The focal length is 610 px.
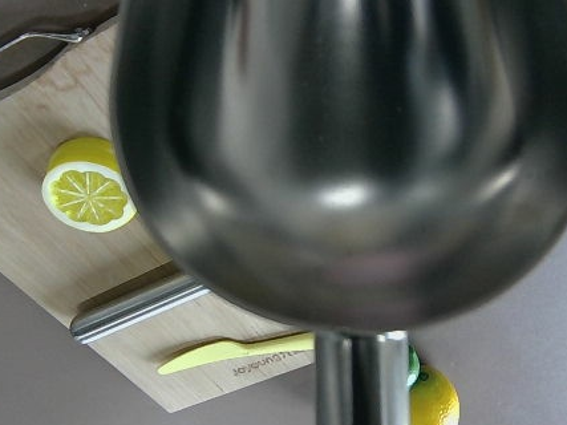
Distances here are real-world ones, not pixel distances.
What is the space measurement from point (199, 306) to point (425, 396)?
0.22m

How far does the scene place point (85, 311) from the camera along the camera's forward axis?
18.86 inches

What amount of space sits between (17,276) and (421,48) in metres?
0.42

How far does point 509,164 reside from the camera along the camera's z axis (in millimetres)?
128

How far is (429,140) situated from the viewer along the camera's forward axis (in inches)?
4.84

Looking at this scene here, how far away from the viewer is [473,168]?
125 millimetres

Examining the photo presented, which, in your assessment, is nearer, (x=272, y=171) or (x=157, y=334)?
(x=272, y=171)

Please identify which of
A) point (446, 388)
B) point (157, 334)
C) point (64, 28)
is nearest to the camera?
point (64, 28)

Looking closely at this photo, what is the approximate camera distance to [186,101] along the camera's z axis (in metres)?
0.13

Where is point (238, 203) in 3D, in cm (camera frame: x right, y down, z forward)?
(-0.9, -0.2, 12.4)

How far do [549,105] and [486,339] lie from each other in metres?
0.46

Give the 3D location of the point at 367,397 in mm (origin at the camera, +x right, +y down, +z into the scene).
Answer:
(13, 29, 97)

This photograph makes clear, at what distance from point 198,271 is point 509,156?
0.07 m

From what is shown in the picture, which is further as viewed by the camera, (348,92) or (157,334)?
(157,334)

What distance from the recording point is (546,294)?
515 millimetres

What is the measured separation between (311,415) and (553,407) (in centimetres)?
24.7

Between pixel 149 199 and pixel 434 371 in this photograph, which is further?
pixel 434 371

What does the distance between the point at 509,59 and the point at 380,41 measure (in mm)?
30

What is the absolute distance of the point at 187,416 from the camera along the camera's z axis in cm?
61.4

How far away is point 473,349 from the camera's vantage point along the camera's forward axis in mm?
560

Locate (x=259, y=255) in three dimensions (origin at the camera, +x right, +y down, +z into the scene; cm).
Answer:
(-0.5, 0.9, 12.2)

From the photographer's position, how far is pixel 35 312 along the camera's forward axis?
514 millimetres

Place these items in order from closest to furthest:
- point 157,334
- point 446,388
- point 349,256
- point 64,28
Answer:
point 349,256, point 64,28, point 157,334, point 446,388
